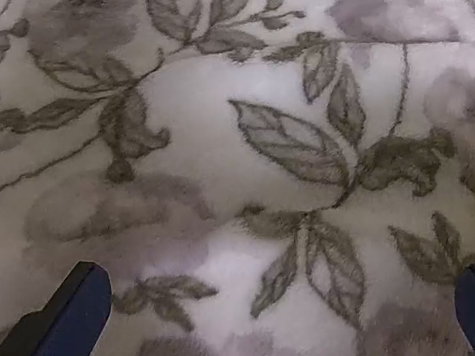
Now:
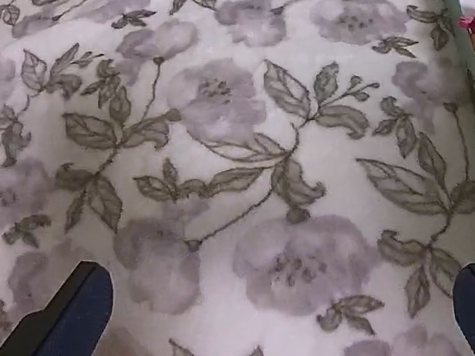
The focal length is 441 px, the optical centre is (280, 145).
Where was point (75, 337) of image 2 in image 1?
on the gripper
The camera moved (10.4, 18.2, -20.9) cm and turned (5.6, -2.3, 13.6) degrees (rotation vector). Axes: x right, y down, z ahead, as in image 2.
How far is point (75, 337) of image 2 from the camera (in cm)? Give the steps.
Match in image 1: it moves with the camera, so can't triangulate
Depth: about 8.8 cm
